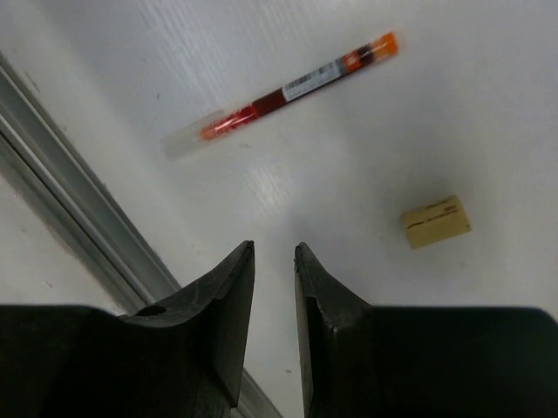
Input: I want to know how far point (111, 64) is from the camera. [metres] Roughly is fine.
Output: about 0.19 metres
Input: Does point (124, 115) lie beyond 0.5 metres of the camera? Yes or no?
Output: no
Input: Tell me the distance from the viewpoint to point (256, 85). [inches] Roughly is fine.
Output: about 7 inches
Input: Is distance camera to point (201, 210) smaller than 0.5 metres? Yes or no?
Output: yes
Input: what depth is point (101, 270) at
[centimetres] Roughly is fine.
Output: about 28 centimetres
